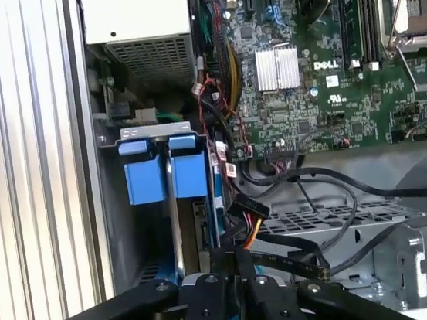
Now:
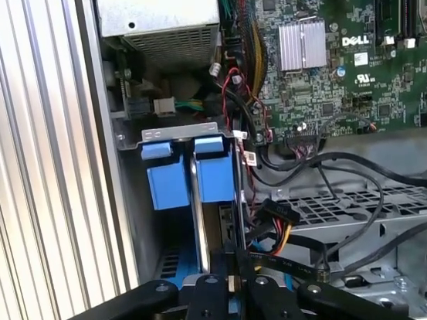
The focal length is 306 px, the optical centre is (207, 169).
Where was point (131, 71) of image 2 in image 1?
[114, 79]
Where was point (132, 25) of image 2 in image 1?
[113, 34]
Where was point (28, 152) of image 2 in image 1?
[18, 168]
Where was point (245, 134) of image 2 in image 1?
[224, 146]
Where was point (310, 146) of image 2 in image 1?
[288, 161]
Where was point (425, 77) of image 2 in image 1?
[392, 98]
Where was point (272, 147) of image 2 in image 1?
[254, 163]
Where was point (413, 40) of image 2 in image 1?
[377, 63]
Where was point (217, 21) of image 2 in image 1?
[188, 31]
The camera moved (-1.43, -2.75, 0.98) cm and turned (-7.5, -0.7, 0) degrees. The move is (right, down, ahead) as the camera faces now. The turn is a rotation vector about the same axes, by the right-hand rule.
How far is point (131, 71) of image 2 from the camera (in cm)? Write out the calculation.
Same point in image 1: (114, 79)
Lens distortion: small
Without the rotation = (114, 79) rotated by (7.5, 0.7, 0) degrees = (114, 34)
Disparity in y = 34 − 71 = -37 px
Pixels from centre = 34 − 169 = -135 px
Depth = (focal length × move down − pixels from centre × move ahead) / disparity = (306 × (-2.75) − (-135) × 0.98) / (-37) = (-841.5 − (-132.3)) / (-37) = -709.2 / (-37) = 19.2 cm
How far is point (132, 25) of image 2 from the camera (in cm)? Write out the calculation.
Same point in image 1: (113, 34)
Lens distortion: small
Without the rotation = (113, 34) rotated by (7.5, 0.7, 0) degrees = (111, -16)
Disparity in y = -16 − 25 = -41 px
Pixels from centre = -16 − 169 = -185 px
Depth = (focal length × move down − pixels from centre × move ahead) / disparity = (306 × (-2.75) − (-185) × 0.98) / (-41) = (-841.5 − (-181.3)) / (-41) = -660.2 / (-41) = 16.1 cm
